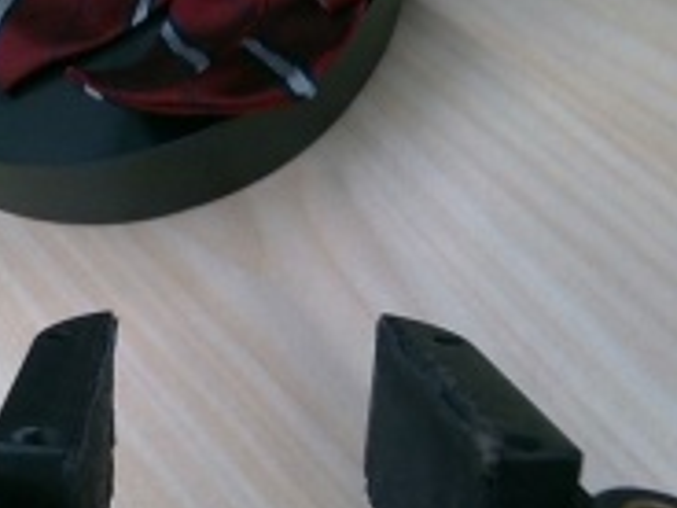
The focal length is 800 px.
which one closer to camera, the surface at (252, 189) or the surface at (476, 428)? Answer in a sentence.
Looking at the surface at (252, 189) and the surface at (476, 428), the camera sits closer to the surface at (476, 428).
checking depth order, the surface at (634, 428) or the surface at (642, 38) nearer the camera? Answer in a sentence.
Checking the surface at (634, 428) against the surface at (642, 38), the one with less depth is the surface at (634, 428).
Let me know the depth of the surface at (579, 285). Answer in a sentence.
The distance between the lens and the surface at (579, 285) is 189 mm.
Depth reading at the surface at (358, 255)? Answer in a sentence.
The surface at (358, 255) has a depth from the camera of 191 mm.
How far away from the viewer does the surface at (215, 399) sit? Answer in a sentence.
The surface at (215, 399) is at a depth of 175 mm.
